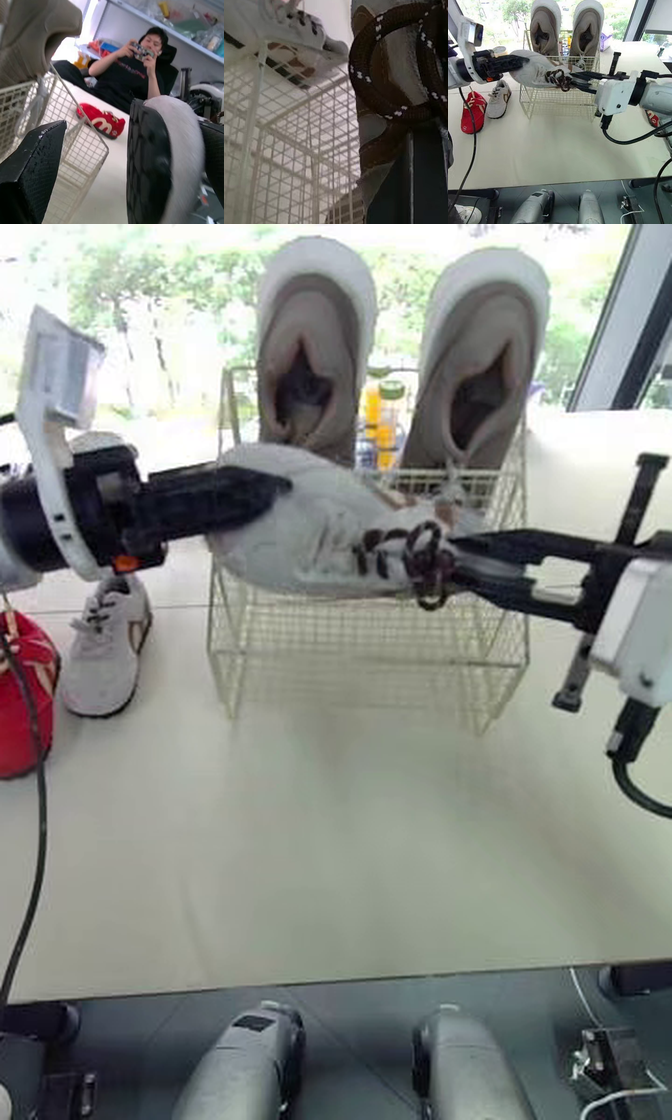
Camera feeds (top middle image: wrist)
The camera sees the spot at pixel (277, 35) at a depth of 39.9 centimetres.
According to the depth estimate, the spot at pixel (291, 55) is 41.7 centimetres from the camera.
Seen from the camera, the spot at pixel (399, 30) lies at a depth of 9.0 centimetres.
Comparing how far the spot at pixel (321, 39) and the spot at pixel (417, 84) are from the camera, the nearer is the spot at pixel (417, 84).
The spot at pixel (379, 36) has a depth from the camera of 8.8 centimetres.
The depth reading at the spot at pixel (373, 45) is 8.8 centimetres.
